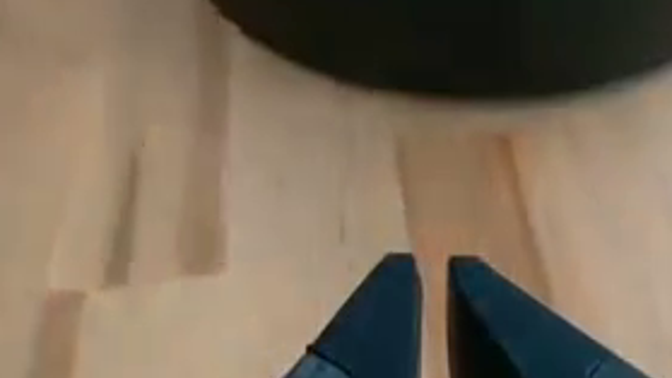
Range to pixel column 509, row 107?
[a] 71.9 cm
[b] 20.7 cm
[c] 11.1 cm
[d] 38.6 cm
[b] 20.7 cm

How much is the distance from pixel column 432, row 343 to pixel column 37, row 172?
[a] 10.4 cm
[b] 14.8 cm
[b] 14.8 cm

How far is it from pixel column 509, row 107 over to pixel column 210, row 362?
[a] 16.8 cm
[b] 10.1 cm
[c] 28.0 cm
[b] 10.1 cm

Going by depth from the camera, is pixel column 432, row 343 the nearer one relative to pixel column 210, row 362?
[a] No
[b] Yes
[b] Yes

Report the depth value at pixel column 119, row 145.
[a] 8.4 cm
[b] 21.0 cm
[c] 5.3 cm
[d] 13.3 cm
[b] 21.0 cm

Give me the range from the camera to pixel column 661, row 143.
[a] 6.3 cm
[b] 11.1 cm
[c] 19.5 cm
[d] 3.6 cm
[c] 19.5 cm

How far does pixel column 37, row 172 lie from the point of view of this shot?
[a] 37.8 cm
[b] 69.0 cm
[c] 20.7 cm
[c] 20.7 cm

